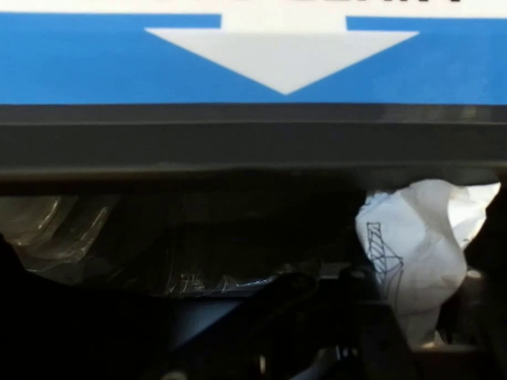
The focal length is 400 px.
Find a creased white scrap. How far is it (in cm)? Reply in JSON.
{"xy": [433, 242], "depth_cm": 12.8}
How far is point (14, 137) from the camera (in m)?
0.124
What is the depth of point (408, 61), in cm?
14.2
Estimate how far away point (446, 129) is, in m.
0.134
